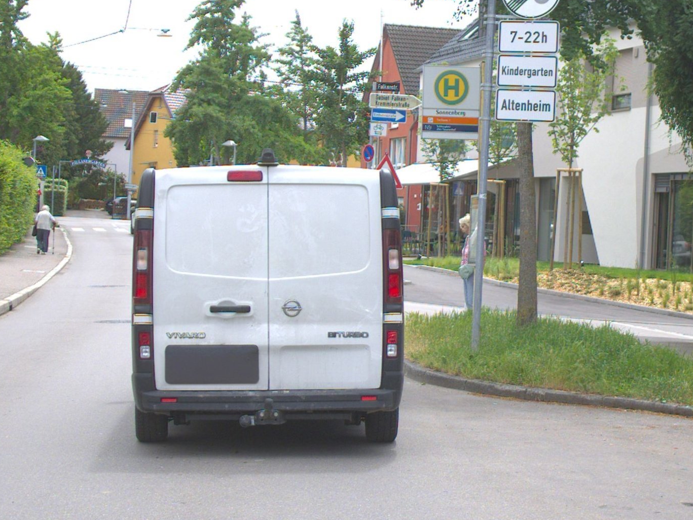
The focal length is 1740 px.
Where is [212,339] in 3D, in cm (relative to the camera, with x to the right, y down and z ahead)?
(-86, 50, 1110)

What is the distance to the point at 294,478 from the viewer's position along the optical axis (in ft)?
35.6

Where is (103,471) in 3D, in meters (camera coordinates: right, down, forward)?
(-1.53, 1.32, 10.94)

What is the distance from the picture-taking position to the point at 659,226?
47.0 meters

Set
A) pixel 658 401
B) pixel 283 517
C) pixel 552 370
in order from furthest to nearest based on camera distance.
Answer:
pixel 552 370, pixel 658 401, pixel 283 517

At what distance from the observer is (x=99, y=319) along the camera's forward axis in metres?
27.4

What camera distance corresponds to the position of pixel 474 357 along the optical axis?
16.8m

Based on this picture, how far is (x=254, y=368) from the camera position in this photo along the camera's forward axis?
11.1 metres

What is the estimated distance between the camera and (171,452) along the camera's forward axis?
1182cm

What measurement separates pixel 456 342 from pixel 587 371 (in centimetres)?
333

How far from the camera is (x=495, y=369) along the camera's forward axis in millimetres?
16354

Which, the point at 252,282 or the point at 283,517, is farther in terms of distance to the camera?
the point at 252,282

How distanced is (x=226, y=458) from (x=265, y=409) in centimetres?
69

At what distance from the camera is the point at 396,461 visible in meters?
11.5

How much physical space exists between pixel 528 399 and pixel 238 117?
208 feet

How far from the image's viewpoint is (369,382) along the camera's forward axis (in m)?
11.2

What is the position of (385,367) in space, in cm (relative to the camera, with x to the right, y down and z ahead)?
(25, 69, 1121)

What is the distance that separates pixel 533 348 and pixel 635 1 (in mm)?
3834

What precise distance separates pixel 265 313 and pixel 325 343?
43 centimetres

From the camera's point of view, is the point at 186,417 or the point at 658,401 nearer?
the point at 186,417

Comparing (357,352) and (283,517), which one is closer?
(283,517)

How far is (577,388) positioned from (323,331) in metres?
4.90

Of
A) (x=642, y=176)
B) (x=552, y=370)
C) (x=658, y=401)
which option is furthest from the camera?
(x=642, y=176)
